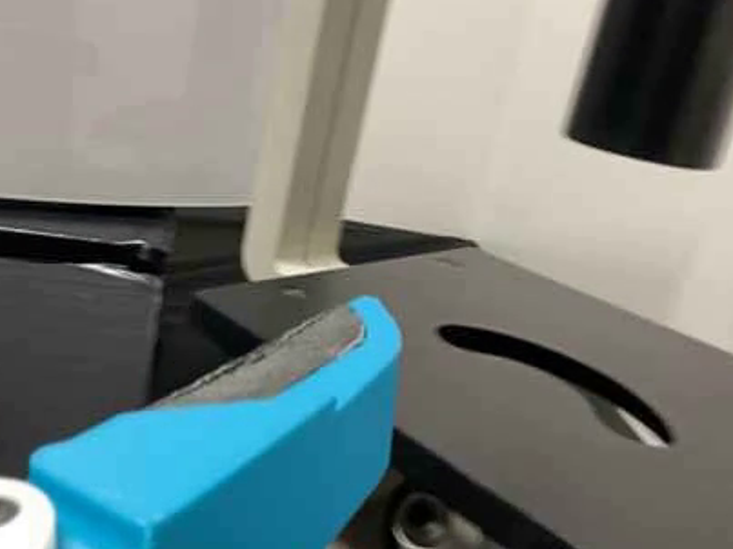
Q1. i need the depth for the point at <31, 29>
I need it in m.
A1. The camera is 0.368 m from the point at <31, 29>.

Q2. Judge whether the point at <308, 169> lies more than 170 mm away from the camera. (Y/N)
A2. Y

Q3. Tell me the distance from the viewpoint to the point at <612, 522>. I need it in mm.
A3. The depth is 197 mm.

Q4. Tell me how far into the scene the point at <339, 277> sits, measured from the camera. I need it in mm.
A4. About 318 mm from the camera.

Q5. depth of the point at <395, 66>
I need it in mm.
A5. The camera is 908 mm from the point at <395, 66>.

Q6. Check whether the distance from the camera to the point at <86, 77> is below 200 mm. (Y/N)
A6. N

